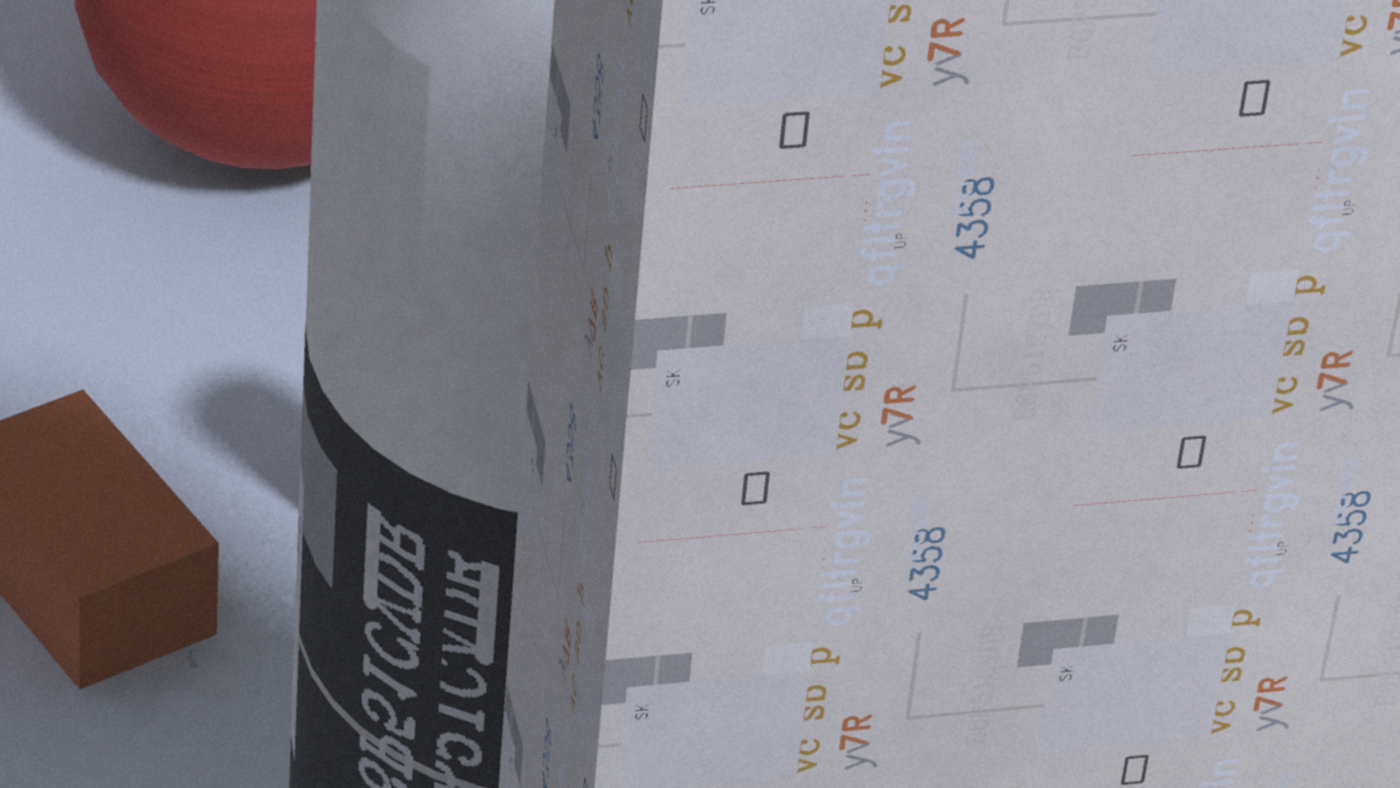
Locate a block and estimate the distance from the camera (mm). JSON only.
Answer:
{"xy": [98, 544], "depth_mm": 992}

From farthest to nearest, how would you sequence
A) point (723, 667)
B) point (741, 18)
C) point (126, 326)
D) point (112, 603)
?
point (126, 326)
point (112, 603)
point (723, 667)
point (741, 18)

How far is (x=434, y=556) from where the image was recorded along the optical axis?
2.699ft

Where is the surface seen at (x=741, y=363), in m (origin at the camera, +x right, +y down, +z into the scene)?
(0.005, -0.004, 0.660)

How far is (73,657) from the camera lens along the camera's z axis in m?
0.993

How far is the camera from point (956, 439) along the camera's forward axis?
2.218 ft

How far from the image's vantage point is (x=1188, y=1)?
0.637 metres

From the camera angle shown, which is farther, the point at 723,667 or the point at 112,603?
the point at 112,603

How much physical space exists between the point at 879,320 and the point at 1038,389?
0.026 metres

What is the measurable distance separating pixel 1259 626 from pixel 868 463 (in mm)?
66

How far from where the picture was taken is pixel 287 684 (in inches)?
39.42

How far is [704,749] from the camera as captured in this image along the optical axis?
2.308 feet

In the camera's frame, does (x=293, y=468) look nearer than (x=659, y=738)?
No

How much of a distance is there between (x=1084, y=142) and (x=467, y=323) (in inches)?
6.49

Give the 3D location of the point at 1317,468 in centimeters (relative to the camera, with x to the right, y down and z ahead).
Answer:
(7.9, 1.0, 69.2)

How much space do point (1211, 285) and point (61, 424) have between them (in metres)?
0.395

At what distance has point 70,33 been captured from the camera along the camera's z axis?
114.6cm

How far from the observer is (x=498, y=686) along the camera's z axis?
83.4 cm
